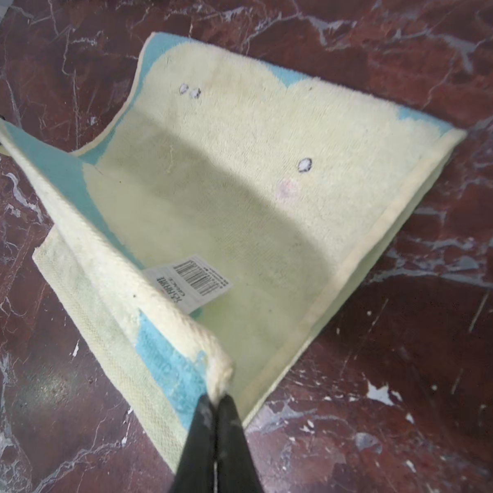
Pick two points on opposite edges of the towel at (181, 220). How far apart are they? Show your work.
True size ≈ 28.8 cm
Edges: (59, 299), (374, 97)
Size in pixels = √((374 − 59)² + (299 − 97)²) = 374 px
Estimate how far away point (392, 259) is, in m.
0.152
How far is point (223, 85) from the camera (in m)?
0.216
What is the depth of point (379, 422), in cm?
13.9
